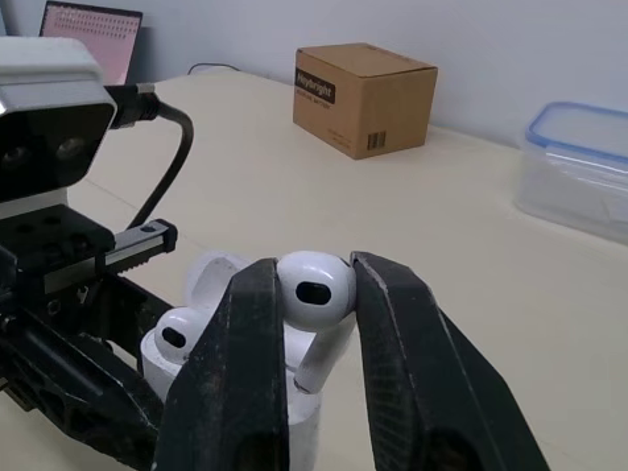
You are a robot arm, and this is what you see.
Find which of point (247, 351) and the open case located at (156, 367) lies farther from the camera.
the open case located at (156, 367)
